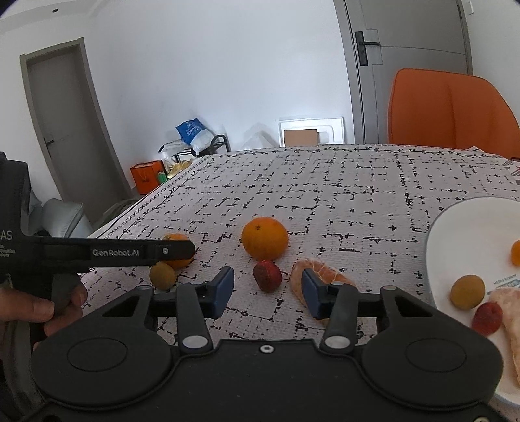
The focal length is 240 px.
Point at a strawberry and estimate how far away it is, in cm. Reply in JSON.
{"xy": [267, 276], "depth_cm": 18.4}
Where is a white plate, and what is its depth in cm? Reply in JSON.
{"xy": [455, 227], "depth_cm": 15.9}
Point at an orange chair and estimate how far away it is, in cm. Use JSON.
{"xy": [452, 110], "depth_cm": 50.7}
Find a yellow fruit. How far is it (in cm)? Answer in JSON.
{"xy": [162, 275], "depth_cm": 20.8}
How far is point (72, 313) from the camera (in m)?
0.128
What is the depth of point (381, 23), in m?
1.014
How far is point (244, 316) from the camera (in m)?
0.176
